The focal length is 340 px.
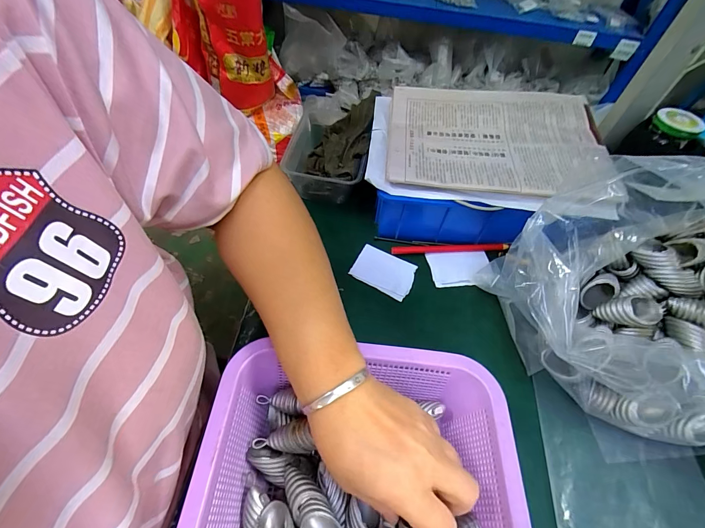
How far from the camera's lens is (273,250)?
0.25 meters

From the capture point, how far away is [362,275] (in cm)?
42.3

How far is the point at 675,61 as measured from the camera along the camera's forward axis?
386mm

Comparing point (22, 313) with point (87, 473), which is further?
point (87, 473)

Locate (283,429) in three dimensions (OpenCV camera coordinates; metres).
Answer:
(-0.055, 0.133, 0.272)

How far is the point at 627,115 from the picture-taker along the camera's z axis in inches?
17.53

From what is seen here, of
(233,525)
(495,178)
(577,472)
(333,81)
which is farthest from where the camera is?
(333,81)

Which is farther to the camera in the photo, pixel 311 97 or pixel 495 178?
pixel 311 97

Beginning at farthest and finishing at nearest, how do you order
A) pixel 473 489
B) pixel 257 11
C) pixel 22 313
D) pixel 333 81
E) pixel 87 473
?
pixel 333 81 → pixel 257 11 → pixel 473 489 → pixel 87 473 → pixel 22 313

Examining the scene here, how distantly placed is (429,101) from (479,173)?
0.15 metres

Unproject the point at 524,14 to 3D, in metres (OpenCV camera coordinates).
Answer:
(0.785, -1.142, 1.548)

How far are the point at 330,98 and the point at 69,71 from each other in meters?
2.06

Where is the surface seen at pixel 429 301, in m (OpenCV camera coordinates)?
(0.094, 0.046, 0.416)

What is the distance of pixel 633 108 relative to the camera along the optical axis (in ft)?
1.44

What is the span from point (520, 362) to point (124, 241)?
0.38 m

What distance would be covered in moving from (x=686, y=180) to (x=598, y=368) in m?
0.16

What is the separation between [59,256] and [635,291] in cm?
41.1

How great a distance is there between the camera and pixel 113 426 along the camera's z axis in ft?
0.56

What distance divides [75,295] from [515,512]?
288mm

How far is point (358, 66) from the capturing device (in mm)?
1894

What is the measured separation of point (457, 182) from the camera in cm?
38.9

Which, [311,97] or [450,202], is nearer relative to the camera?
[450,202]

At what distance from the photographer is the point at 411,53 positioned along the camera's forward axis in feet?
6.62
